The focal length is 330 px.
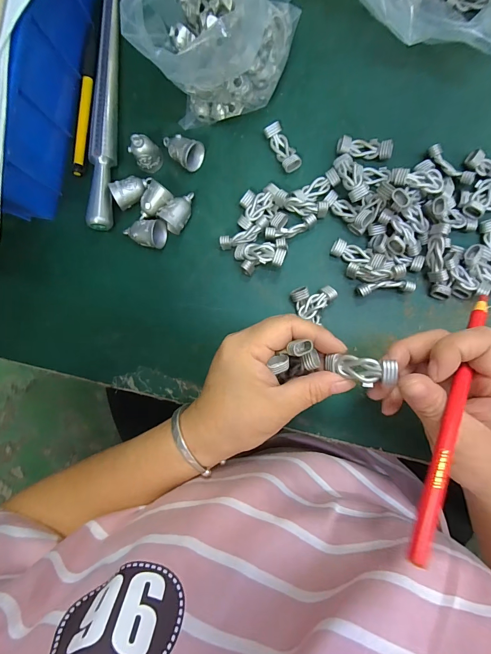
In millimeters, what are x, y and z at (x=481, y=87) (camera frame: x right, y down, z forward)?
(208, -211, 295)

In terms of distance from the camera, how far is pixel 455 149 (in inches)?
11.43

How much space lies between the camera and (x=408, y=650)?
0.161 m

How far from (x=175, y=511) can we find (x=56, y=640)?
2.93 inches

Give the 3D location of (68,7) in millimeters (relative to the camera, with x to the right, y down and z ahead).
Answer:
(-150, -272, 285)

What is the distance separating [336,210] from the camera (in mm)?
293

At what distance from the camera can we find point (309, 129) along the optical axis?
0.302 meters

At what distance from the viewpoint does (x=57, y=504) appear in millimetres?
240

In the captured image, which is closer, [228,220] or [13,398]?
[228,220]

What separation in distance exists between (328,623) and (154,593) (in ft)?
0.269

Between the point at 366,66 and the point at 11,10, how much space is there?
0.278m

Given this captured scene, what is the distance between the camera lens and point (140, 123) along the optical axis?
12.55 inches

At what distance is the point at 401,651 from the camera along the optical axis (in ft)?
0.523

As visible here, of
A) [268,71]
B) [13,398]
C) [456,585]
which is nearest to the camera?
[456,585]

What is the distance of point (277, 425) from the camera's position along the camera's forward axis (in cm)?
21.4

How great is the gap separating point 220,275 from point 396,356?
0.164 metres

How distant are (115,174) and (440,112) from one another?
29.8 centimetres

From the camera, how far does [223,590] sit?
165mm

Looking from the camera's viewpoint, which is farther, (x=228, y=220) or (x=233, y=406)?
(x=228, y=220)

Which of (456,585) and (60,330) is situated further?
(60,330)

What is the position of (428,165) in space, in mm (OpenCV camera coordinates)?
(154, -136, 283)

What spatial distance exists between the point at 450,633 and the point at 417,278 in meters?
0.234

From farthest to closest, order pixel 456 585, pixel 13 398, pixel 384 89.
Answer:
pixel 13 398
pixel 384 89
pixel 456 585
